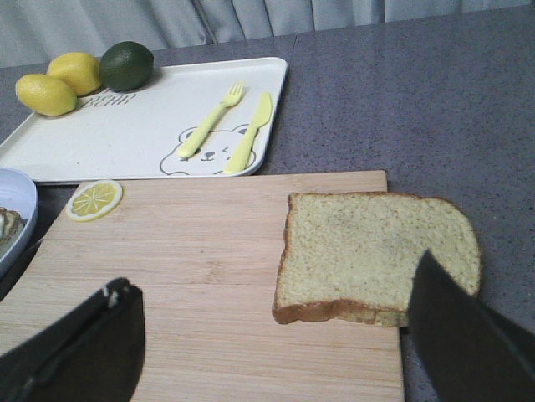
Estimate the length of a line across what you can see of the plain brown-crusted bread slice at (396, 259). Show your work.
Real size ≈ 13.8 cm
Edges: (282, 256), (480, 262)
Size in the image = √((480 − 282)² + (262 − 256)²) = 198 px
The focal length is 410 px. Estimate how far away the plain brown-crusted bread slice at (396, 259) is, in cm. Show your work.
Depth = focal length × real size / size in the image = 410 × 13.8 / 198 = 28.6 cm
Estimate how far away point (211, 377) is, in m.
0.274
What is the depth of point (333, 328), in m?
0.285
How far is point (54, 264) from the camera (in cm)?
37.5
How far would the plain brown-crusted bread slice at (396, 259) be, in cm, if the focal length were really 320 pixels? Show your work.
Depth = focal length × real size / size in the image = 320 × 13.8 / 198 = 22.3 cm
